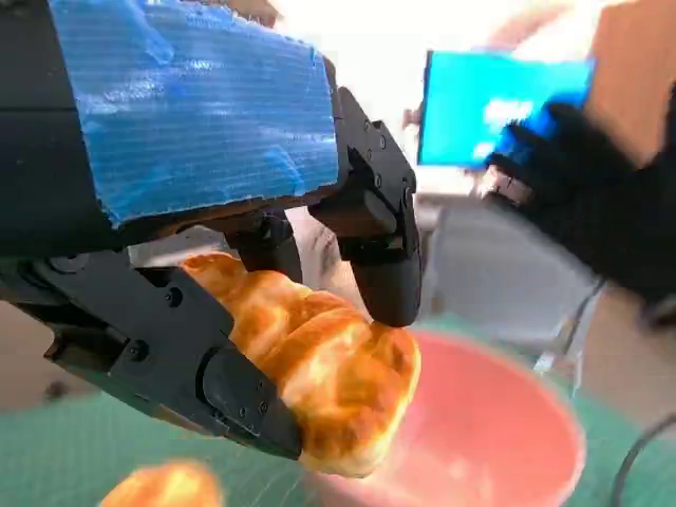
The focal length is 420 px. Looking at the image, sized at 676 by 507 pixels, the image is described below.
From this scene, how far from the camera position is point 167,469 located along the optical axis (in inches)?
9.83

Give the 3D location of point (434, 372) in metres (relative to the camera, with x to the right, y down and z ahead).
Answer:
(0.087, 0.103, 0.368)

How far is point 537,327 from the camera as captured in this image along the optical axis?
47.88 inches

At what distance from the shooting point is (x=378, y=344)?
0.138 metres

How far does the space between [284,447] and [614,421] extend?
1.447 ft

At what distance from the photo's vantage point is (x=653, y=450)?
38.1 cm

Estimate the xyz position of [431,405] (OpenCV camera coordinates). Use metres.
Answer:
(0.084, 0.131, 0.364)

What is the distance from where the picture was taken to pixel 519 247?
44.45 inches

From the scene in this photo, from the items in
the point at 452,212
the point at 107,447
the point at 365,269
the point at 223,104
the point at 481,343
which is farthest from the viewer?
the point at 452,212

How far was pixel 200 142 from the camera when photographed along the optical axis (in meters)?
0.060

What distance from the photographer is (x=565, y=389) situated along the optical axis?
0.467 meters

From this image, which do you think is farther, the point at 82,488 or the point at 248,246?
the point at 82,488

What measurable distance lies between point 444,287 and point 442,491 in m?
0.886

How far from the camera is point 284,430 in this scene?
0.109 meters

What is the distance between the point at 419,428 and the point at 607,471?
0.538 ft

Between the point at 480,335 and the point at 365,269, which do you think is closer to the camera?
the point at 365,269

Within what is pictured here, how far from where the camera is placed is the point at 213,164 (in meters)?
0.062

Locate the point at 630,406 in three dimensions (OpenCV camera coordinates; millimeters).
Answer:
(1147, 586, 1602)

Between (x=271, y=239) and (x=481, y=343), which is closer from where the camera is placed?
(x=271, y=239)

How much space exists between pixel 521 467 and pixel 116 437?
32.1cm

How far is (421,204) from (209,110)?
4.030 feet

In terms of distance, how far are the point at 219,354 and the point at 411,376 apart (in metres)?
0.067

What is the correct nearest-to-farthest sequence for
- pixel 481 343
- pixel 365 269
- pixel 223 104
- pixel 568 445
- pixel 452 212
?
pixel 223 104 < pixel 365 269 < pixel 568 445 < pixel 481 343 < pixel 452 212
